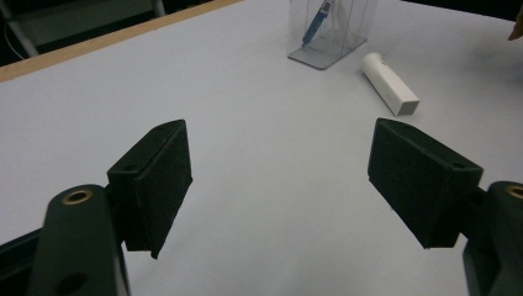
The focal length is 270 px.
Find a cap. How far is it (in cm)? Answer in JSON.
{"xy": [390, 82], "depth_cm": 27.6}
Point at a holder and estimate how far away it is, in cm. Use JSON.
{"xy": [329, 31], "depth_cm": 30.1}
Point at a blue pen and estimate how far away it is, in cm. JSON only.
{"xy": [316, 22], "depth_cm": 30.3}
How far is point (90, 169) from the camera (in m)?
0.225
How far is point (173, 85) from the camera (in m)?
0.315
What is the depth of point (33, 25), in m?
1.331
